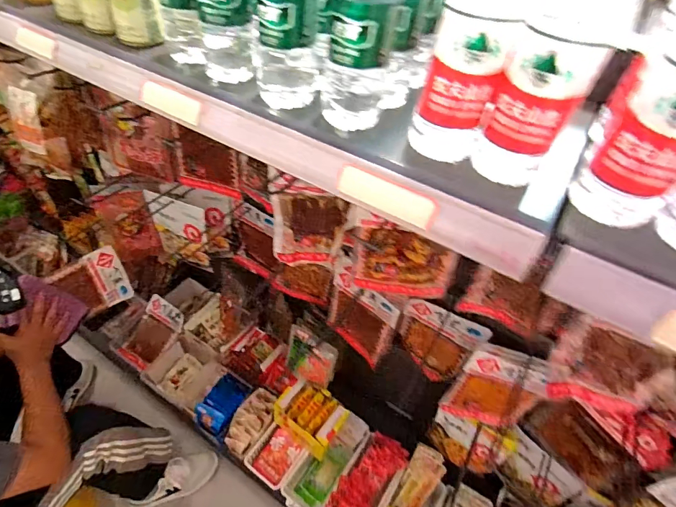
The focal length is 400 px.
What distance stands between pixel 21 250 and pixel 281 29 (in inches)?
65.79

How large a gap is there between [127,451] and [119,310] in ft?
2.028

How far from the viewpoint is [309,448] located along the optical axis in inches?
45.70

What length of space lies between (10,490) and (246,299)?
0.726 meters

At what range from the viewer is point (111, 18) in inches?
20.48

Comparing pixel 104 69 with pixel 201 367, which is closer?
pixel 104 69

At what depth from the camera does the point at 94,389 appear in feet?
4.702

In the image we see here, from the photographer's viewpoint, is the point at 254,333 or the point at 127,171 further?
the point at 254,333

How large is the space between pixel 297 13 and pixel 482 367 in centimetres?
67.0

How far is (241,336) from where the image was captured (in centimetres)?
131.5

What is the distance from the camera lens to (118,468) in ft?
3.015

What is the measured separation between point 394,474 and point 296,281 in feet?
1.967

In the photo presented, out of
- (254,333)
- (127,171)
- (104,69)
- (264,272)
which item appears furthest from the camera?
(254,333)

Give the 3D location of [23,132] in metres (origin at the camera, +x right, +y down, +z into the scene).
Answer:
(-0.706, -0.272, 0.847)

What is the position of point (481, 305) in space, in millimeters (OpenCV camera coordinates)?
(243, 89, 705)

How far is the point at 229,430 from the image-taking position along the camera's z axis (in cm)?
115.5

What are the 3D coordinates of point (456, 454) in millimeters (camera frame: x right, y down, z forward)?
(296, 507, 1039)

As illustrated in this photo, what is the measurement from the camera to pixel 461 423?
96.8 cm

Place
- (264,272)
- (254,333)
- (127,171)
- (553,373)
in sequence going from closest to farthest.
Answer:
(553,373) → (127,171) → (264,272) → (254,333)

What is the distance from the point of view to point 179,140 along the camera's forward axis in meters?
0.837

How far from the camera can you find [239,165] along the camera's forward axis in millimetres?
831

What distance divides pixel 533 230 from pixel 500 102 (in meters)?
0.110

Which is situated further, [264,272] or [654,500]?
[264,272]
